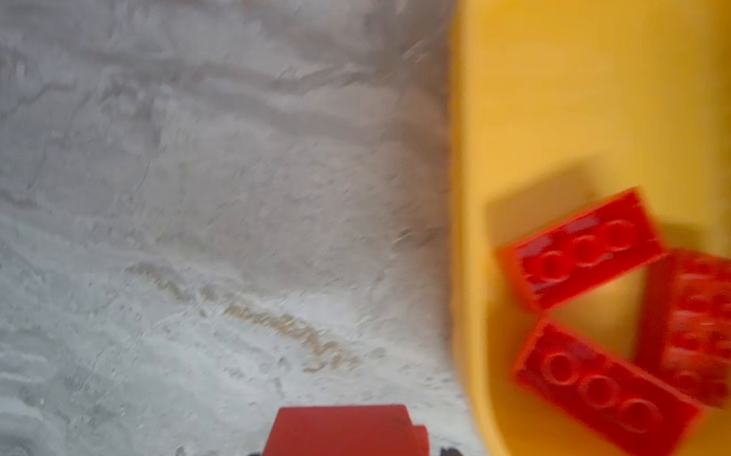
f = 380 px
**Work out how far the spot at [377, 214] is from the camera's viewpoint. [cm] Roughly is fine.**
20

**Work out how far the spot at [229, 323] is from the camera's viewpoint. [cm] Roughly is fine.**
19

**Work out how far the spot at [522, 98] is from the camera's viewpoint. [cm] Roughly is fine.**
20

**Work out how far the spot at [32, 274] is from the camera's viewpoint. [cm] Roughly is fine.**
18

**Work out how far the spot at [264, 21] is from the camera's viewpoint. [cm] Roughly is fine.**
21

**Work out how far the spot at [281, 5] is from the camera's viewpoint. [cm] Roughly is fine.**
21

